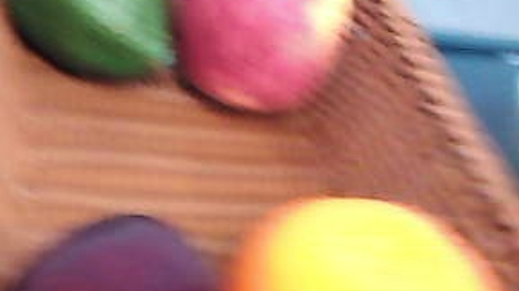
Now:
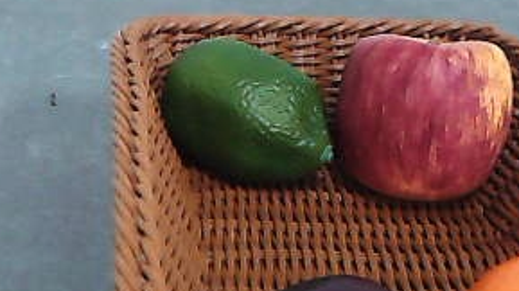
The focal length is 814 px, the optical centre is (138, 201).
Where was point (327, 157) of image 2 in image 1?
[165, 58]
